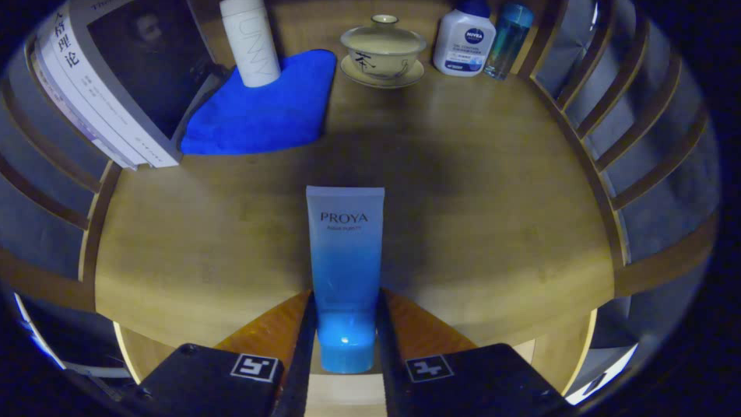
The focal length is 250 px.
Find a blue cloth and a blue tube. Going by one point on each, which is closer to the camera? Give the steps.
Blue cloth: pixel (264, 110), depth ≈ 20.3 cm
Blue tube: pixel (345, 253), depth ≈ 11.2 cm
Comparison: 11.2 < 20.3
Closer to the camera: blue tube
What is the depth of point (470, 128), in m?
0.21
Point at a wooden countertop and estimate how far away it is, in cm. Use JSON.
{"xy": [486, 221], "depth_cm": 16.7}
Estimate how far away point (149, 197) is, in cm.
18.3
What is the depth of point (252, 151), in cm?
20.0
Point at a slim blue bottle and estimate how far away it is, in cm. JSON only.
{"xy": [508, 38], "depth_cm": 19.2}
